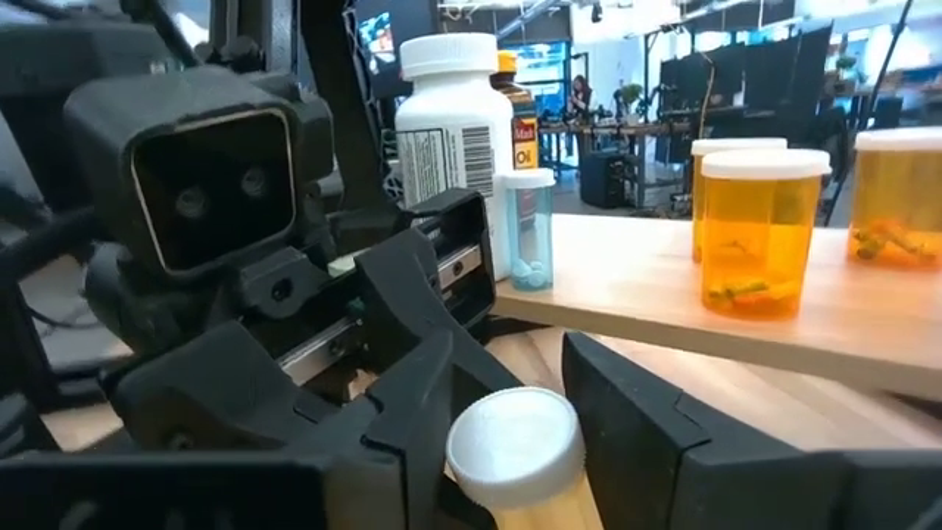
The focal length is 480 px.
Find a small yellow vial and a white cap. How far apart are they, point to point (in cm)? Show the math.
Small yellow vial: at (760, 181), depth ≈ 18.3 cm
White cap: at (515, 449), depth ≈ 8.8 cm
Difference in the image plane ≈ 12.4 cm
Depth difference = 18.3 − 8.8 = 9.5 cm
Total distance = √(difference in the image plane² + depth difference²) = √(12.4² + 9.5²) = 15.6 cm
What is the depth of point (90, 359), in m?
0.51
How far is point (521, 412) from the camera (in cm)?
9.5
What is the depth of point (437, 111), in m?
0.24
